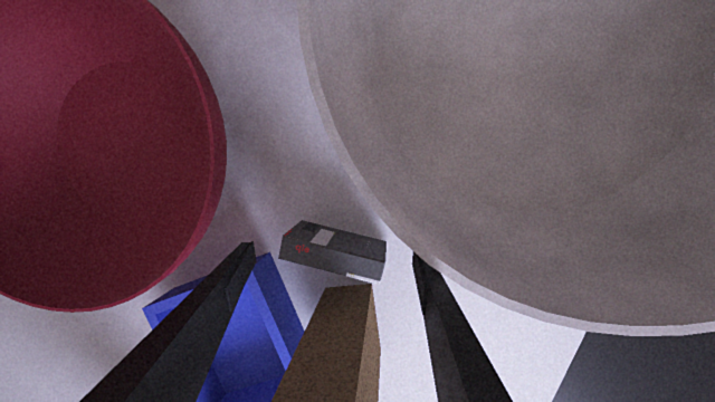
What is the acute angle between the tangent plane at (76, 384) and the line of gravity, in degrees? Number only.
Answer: 90
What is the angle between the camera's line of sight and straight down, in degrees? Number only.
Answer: 10
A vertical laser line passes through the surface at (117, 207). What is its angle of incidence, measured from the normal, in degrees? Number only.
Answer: 0
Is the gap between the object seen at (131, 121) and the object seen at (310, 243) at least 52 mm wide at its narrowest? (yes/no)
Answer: No
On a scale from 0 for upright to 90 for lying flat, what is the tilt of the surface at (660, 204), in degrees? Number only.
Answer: 23
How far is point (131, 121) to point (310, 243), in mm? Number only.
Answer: 131
